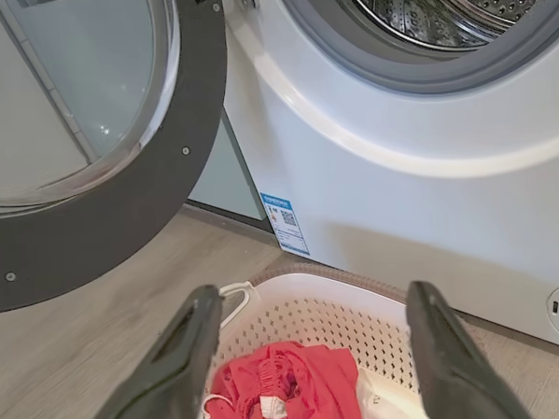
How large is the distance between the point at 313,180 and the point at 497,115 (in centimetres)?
25.8

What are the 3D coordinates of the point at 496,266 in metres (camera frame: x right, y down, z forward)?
(0.232, 0.061, 0.471)

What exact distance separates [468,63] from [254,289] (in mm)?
327

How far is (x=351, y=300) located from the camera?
50.0 centimetres

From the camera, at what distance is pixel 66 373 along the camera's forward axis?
72.3 cm

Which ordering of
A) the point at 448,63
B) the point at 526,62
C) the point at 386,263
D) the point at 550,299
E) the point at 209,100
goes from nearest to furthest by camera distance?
the point at 526,62, the point at 448,63, the point at 550,299, the point at 209,100, the point at 386,263

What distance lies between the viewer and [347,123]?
51.3 centimetres

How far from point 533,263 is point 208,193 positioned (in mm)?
562

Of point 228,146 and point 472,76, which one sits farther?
point 228,146

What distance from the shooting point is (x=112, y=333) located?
2.529 feet

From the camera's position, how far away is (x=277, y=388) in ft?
1.458

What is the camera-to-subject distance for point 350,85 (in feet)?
1.579

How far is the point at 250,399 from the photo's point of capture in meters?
0.448

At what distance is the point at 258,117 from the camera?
1.959 feet

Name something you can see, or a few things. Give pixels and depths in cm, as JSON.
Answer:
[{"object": "blue sticker", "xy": [284, 220], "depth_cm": 71.5}, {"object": "clothes", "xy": [291, 411], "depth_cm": 42.6}]

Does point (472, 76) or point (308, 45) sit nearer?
point (472, 76)

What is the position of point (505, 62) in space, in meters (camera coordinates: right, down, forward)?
(0.183, -0.118, 0.360)

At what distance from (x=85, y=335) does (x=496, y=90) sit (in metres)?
0.729
